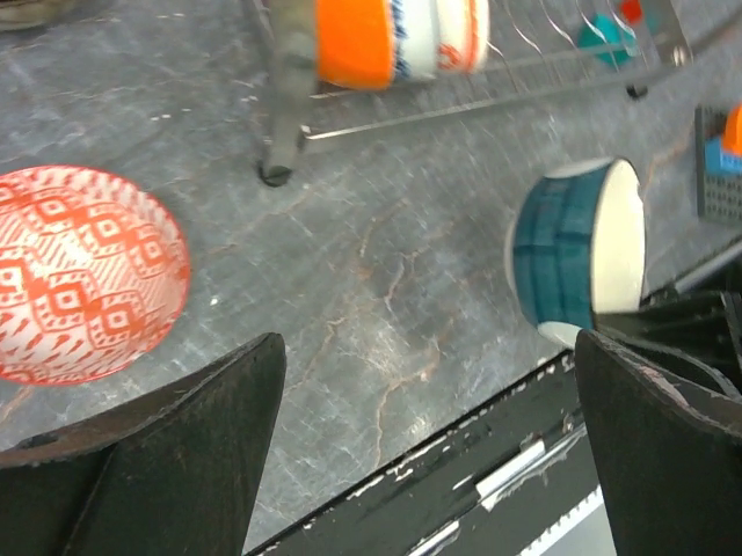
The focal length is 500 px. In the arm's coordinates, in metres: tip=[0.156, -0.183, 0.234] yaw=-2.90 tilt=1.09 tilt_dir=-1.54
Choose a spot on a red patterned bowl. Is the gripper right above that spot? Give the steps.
Red patterned bowl: at (63, 265)
Where the gripper would land: (312, 355)
Gap right in the image ≈ -0.153 m
Gap up in the image ≈ 0.053 m
Image right, in the arm's axes = (cos(yaw), sin(yaw)) = (cos(-2.90), sin(-2.90)) = (-0.971, -0.239)
Image up, in the arm's axes = (-sin(yaw), cos(yaw)) = (0.239, -0.971)
Move = gap right * image right + gap up * image up = -0.153 * (-0.971, -0.239) + 0.053 * (0.239, -0.971) = (0.161, -0.015) m
New position = tip + move = (0.156, -0.183) + (0.161, -0.015) = (0.317, -0.198) m
Length of the move = sqrt(0.161^2 + (-0.015)^2) = 0.162 m
Lined up (within 0.02 m)? 0.162 >= 0.02, so no
